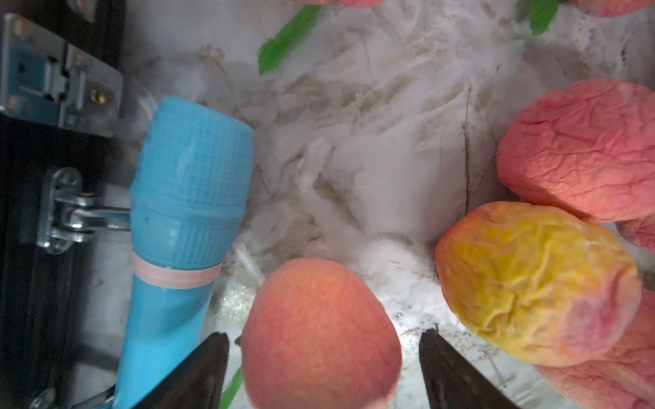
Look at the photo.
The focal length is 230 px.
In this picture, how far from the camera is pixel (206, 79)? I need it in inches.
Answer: 4.7 inches.
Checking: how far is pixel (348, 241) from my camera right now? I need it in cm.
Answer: 13.9 centimetres.
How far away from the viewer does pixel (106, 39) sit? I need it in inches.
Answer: 3.7 inches.
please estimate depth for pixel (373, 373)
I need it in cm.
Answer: 8.1 centimetres.
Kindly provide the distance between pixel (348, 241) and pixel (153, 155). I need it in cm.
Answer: 10.2 centimetres.
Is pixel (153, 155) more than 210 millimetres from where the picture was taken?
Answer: No.
